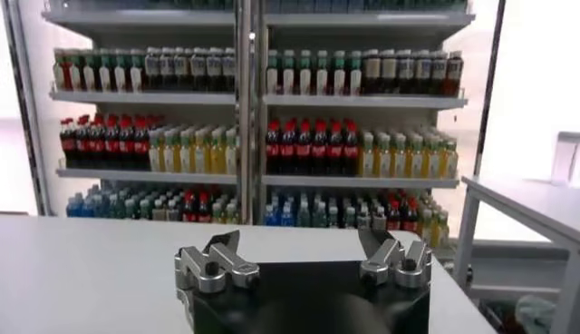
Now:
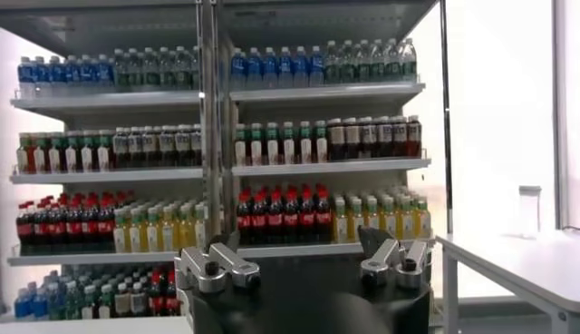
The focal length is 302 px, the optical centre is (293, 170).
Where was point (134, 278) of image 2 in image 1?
[168, 196]
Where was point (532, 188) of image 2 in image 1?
[574, 134]
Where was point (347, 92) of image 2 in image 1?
[387, 20]
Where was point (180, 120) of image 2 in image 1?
[212, 42]
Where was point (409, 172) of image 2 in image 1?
[440, 113]
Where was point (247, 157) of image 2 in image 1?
[279, 86]
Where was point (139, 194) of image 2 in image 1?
[171, 117]
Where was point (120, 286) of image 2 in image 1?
[156, 202]
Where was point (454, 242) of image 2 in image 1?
[480, 183]
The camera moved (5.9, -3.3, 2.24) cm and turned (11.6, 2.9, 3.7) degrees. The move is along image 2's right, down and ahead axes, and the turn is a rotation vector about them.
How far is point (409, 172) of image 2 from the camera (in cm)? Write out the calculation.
In image 1: (440, 113)
Lens distortion: small
With the camera's turn undone = (440, 113) rotated by (-11.6, -2.9, -3.7) degrees = (417, 167)
Shift in x = 417 - 409 = 8 px, too small to triangulate
Depth by eye ~ 165.0 cm
